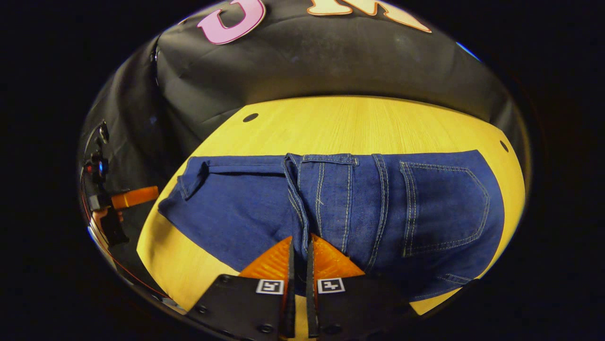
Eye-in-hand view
<question>Checking: how far is the point at (374, 232) from my camera right now? [cm]</question>
<answer>approx. 12.7 centimeters</answer>
<question>Can you tell if the point at (270, 271) is more than 14 centimeters away from the camera? Return a boolean.</question>
<answer>false</answer>
<question>I want to know how far the point at (279, 201) is from the camera. [cm]</question>
<answer>approx. 19.2 centimeters</answer>
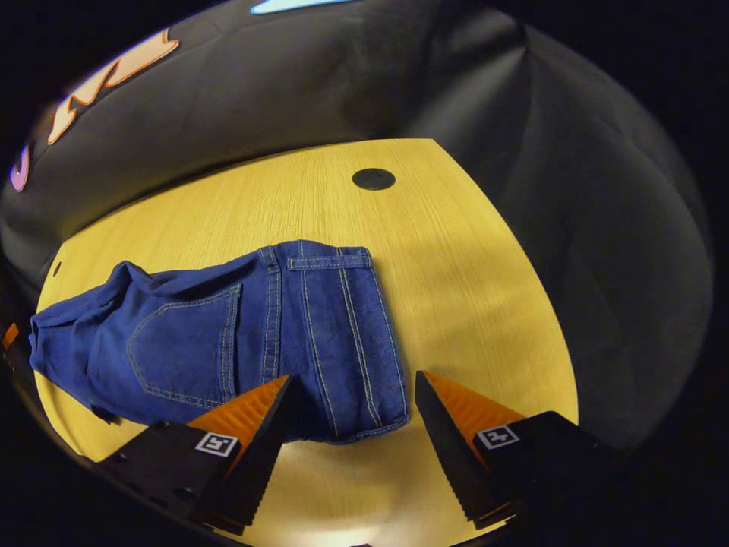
<question>Checking: how far is the point at (339, 163) from my camera right now? [cm]</question>
<answer>approx. 32.5 centimeters</answer>
<question>Can you tell if the point at (465, 301) is more than 10 centimeters away from the camera? Return a boolean.</question>
<answer>true</answer>
<question>I want to know how far the point at (470, 162) is from the camera. [cm]</question>
<answer>approx. 44.4 centimeters</answer>
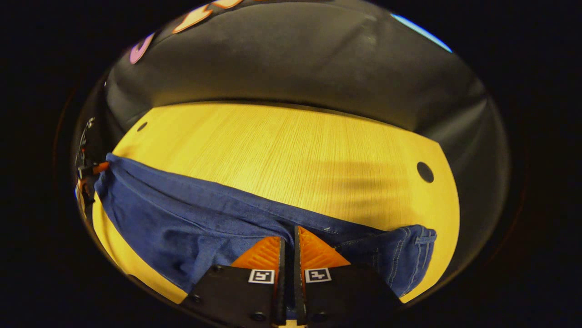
<question>Checking: how far is the point at (262, 186) from my camera right now? [cm]</question>
<answer>approx. 16.5 centimeters</answer>
<question>Can you tell if the point at (278, 243) is more than 13 centimeters away from the camera? Return a boolean.</question>
<answer>false</answer>
<question>I want to know how far the point at (198, 127) is from the camera. [cm]</question>
<answer>approx. 21.5 centimeters</answer>
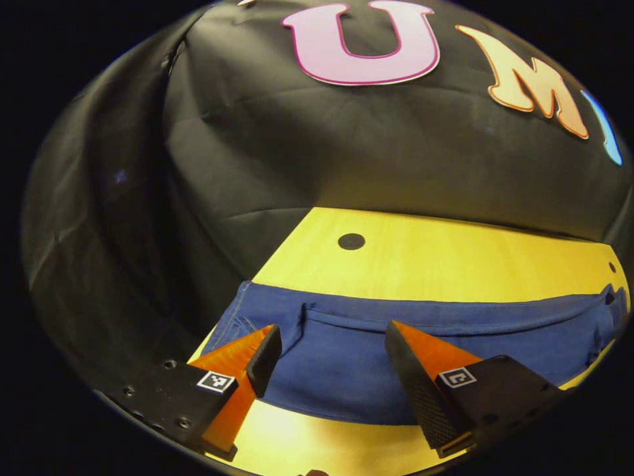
<question>Checking: how far is the point at (407, 166) from my camera right now? [cm]</question>
<answer>approx. 36.4 centimeters</answer>
<question>Can you tell if the point at (460, 150) is more than 72 centimeters away from the camera? Return a boolean.</question>
<answer>false</answer>
<question>I want to know how far the point at (477, 332) is from the camera. [cm]</question>
<answer>approx. 17.5 centimeters</answer>
